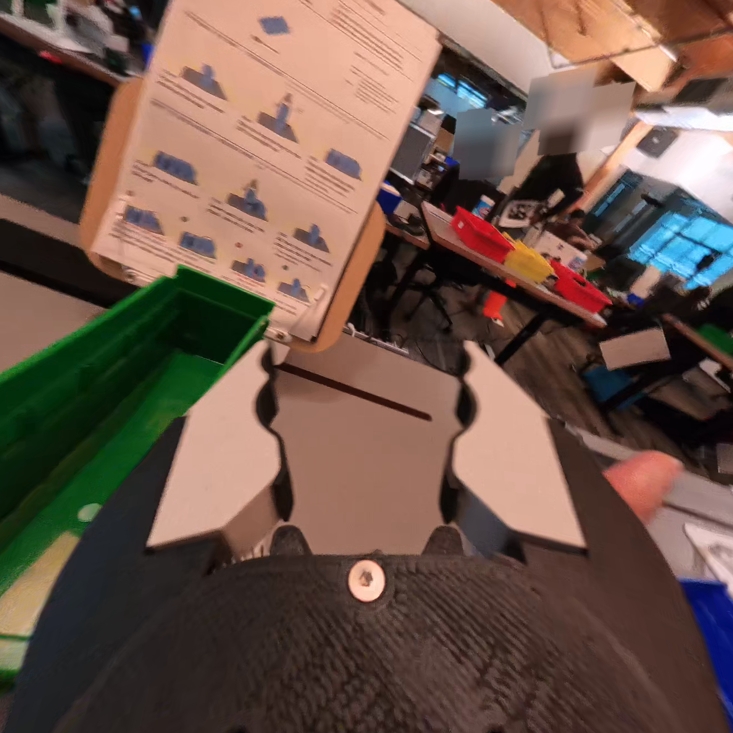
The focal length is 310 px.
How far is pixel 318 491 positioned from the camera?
0.40 m

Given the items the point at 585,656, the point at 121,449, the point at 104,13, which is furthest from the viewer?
the point at 104,13

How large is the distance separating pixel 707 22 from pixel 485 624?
6275 millimetres

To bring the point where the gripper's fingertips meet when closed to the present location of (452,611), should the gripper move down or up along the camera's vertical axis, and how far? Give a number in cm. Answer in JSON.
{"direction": "down", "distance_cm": 5.1}

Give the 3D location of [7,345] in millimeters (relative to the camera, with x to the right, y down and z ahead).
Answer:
(-422, -24, 361)

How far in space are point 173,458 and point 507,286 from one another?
2.04 m

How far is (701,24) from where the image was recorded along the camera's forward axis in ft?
11.17

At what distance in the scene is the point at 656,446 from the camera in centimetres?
286.8

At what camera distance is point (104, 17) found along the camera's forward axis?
139.6 centimetres

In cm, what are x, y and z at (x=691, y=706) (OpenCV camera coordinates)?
(4.3, 4.5, 4.1)

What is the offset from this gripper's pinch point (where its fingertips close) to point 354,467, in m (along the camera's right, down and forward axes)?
(-0.018, 0.162, 0.296)

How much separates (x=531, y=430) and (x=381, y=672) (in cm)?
6.5

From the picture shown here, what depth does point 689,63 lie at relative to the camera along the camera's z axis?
12.928 feet

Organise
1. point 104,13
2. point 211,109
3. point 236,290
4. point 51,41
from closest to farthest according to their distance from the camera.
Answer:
point 236,290 → point 211,109 → point 51,41 → point 104,13

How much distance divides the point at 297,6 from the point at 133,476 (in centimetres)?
54.0

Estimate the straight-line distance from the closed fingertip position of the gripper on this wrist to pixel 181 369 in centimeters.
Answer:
28.5

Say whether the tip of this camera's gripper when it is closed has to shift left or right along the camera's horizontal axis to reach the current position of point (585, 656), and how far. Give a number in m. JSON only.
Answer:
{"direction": "right", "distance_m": 0.030}

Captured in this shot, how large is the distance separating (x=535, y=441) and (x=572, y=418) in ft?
9.69

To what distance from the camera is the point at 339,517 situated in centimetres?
38.8

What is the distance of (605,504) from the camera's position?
0.215 feet

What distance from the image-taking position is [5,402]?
16.7 centimetres

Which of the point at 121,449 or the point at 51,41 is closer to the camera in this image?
the point at 121,449

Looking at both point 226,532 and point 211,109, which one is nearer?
point 226,532

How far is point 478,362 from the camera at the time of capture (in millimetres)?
112

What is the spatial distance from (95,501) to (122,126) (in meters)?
0.40

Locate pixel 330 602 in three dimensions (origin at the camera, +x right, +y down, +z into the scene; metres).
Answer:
(-0.006, 0.036, 0.047)

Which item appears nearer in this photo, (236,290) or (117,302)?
(236,290)
